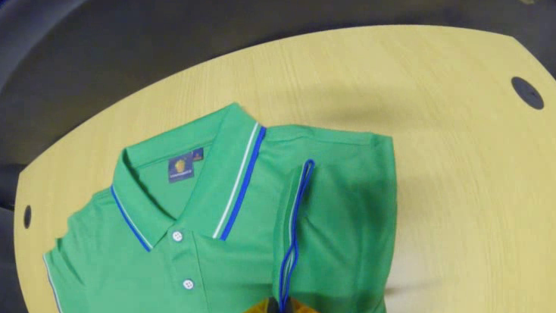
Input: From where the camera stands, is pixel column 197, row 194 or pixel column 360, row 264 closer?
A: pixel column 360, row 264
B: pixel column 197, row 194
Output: A: pixel column 360, row 264
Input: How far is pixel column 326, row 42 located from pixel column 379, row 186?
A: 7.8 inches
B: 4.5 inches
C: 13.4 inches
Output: A: 7.8 inches
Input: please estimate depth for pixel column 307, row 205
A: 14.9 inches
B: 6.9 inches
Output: B: 6.9 inches
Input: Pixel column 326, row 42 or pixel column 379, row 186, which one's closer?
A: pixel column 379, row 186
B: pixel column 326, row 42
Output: A: pixel column 379, row 186
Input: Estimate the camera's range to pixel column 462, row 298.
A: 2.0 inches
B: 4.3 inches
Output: B: 4.3 inches
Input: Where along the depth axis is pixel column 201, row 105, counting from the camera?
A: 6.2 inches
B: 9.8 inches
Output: B: 9.8 inches
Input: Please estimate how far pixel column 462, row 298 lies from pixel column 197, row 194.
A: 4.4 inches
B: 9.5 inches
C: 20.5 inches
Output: B: 9.5 inches
